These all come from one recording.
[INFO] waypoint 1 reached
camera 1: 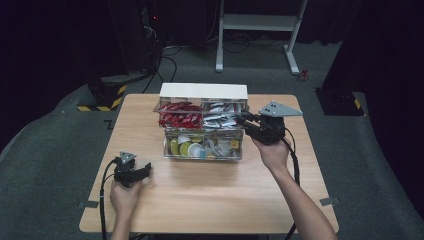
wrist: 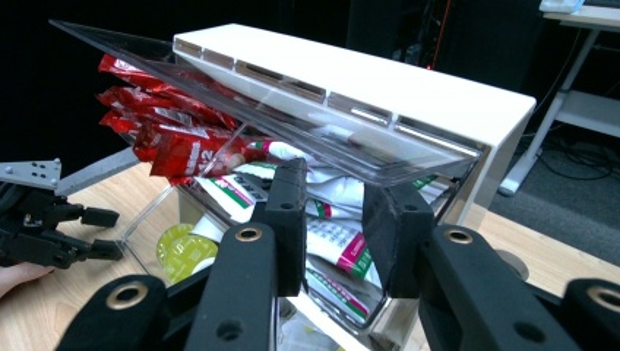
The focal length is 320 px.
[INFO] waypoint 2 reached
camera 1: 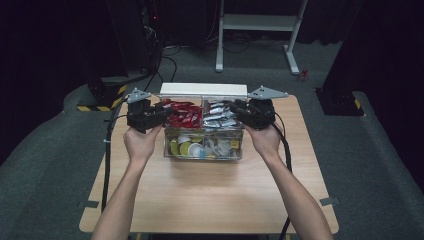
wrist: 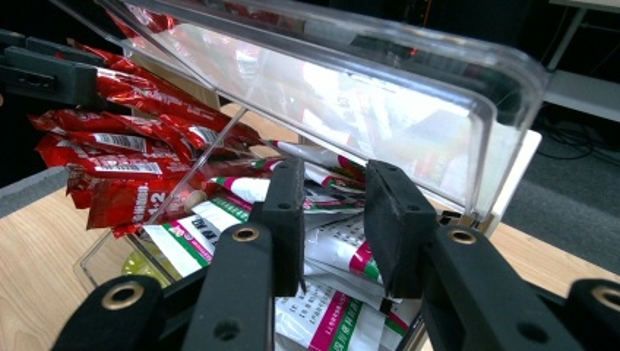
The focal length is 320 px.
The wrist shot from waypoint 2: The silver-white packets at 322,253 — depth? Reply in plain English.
Approximately 14.4 cm.
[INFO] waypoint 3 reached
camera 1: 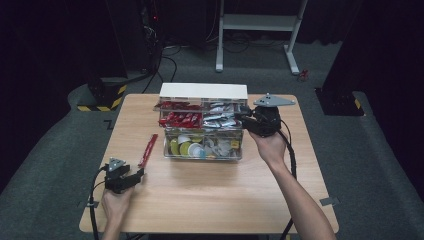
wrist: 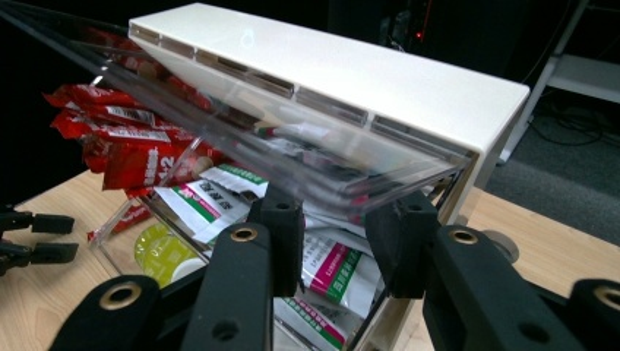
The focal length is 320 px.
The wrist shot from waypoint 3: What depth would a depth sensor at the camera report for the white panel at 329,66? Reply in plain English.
Estimated at 17.1 cm.
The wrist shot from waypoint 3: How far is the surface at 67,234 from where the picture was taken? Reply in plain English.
I'd say 41.0 cm.
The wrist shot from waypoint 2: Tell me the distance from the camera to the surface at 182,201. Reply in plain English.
I'd say 17.5 cm.
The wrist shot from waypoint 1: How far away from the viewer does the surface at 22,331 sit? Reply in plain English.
The surface at 22,331 sits about 32.7 cm away.
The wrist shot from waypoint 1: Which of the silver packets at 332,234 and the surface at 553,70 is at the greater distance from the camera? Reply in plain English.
the surface at 553,70
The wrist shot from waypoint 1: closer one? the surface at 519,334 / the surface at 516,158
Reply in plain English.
The surface at 519,334 is closer to the camera.
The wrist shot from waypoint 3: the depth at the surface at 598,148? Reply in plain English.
Somewhere near 150.7 cm.
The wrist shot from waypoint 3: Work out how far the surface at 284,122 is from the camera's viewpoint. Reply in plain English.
I'd estimate 17.6 cm.
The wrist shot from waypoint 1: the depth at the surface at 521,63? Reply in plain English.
The surface at 521,63 sits about 131.8 cm away.
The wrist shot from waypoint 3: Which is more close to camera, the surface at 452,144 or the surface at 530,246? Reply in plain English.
The surface at 452,144, by the look of it.
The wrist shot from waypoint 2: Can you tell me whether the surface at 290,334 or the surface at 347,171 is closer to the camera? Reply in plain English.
The surface at 290,334 is closest.
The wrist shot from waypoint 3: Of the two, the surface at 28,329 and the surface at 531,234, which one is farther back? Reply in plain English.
That would be the surface at 531,234.
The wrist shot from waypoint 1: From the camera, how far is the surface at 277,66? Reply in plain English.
Maybe 20.9 cm.
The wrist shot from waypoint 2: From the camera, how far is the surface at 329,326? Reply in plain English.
Depth: 12.8 cm.
